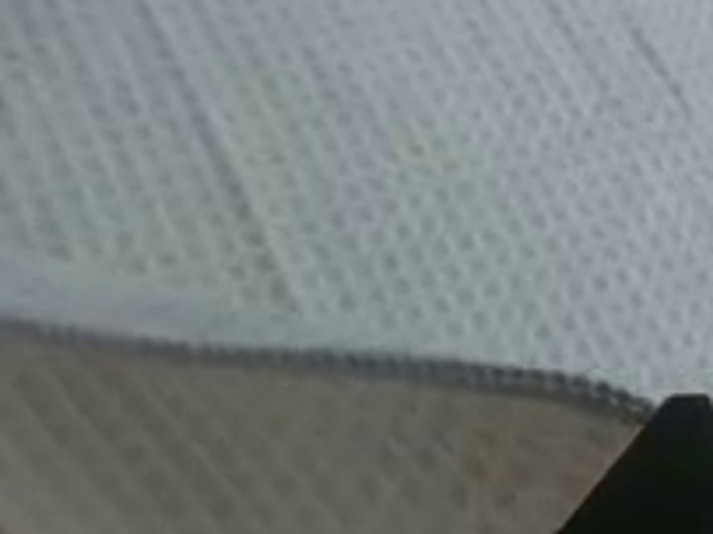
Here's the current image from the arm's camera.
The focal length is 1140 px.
Where along the depth axis is the spot at pixel (114, 40), counting from the camera?
1) 0.102 metres 2) 0.307 metres 3) 0.147 metres 4) 0.212 metres
-> 2
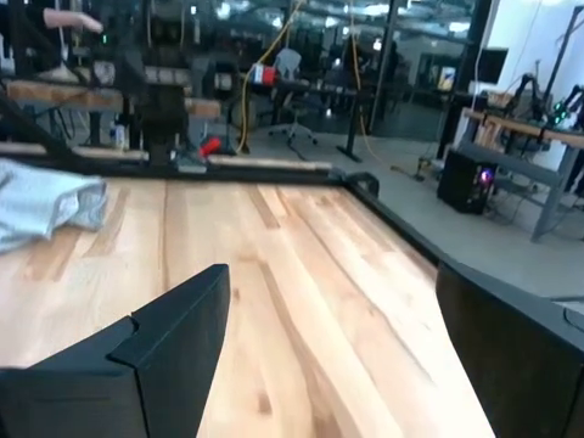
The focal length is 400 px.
Where along the depth axis is the spot at pixel (222, 198), counting from the camera?
1) 0.681 metres 2) 1.011 metres
-> 1
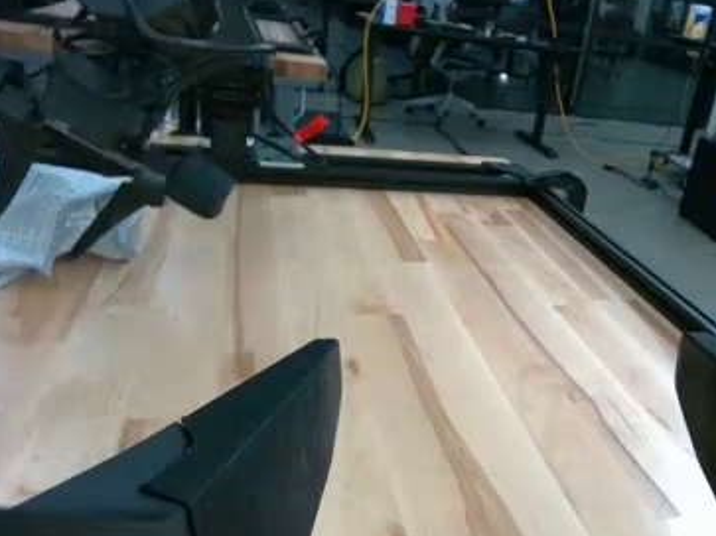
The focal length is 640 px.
Where along the depth axis is the spot at pixel (442, 14), counting from the camera?
1) 4.284 metres 2) 9.289 metres 3) 0.911 metres 4) 1.975 metres
-> 1
